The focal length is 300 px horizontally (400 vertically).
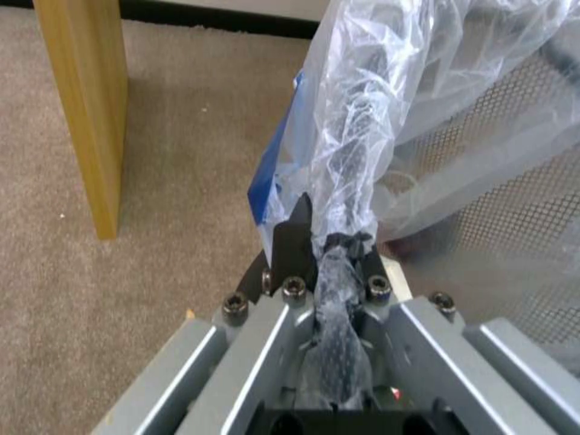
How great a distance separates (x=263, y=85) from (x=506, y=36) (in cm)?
72.2

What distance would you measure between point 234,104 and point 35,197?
1.399 ft

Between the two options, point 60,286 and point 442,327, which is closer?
point 442,327

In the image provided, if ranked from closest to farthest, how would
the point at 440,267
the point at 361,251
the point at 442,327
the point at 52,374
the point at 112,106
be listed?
the point at 442,327 < the point at 361,251 < the point at 440,267 < the point at 52,374 < the point at 112,106

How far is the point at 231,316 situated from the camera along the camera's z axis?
91 mm

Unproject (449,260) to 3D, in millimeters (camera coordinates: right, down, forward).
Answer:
(126, 25, 233)

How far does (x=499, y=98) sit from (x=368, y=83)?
114 millimetres

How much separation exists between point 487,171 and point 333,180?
13.6 centimetres

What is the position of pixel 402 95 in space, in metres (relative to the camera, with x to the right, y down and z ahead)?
(0.046, -0.039, 0.122)

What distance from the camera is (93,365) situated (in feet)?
1.190

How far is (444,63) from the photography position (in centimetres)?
15.2

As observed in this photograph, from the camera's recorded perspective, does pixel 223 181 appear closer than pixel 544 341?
No

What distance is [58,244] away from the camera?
44.1cm

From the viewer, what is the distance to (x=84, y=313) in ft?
1.294

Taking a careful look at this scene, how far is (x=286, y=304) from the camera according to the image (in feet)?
0.314

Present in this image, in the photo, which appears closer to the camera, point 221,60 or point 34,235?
point 34,235

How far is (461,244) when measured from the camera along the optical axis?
22.7cm

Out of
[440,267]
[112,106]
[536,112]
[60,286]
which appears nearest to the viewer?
[536,112]

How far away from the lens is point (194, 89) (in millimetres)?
735

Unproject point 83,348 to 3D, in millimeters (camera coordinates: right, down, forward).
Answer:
(-266, 124, 371)

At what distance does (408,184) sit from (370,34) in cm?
11.3

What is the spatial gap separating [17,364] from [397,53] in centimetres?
47.2

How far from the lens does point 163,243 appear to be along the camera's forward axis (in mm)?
479
